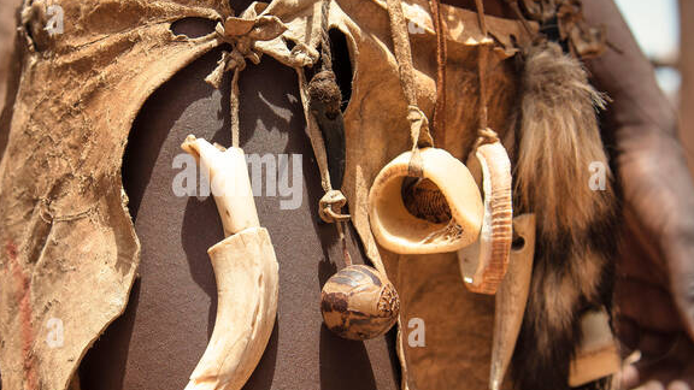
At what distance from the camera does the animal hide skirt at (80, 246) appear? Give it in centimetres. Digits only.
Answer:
69.3
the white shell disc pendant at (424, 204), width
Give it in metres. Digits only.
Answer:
0.052
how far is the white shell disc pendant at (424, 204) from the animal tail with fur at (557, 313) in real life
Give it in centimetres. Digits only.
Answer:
12.9
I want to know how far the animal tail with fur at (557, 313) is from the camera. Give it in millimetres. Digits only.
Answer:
809
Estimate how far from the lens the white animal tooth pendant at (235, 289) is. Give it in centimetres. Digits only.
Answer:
63.9
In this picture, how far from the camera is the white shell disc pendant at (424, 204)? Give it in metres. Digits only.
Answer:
0.725
